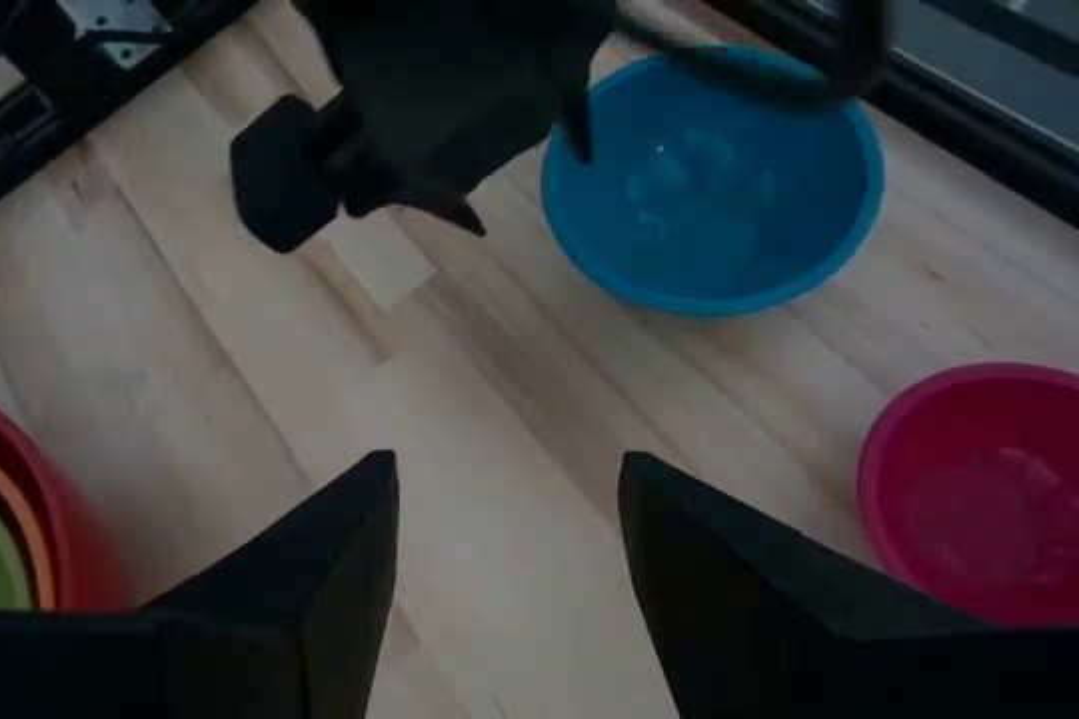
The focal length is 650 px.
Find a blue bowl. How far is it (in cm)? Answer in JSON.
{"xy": [716, 212], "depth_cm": 35.5}
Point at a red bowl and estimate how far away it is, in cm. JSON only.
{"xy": [970, 458], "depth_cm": 28.6}
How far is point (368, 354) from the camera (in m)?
0.390
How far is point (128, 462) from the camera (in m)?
0.401
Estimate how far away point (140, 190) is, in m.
0.483
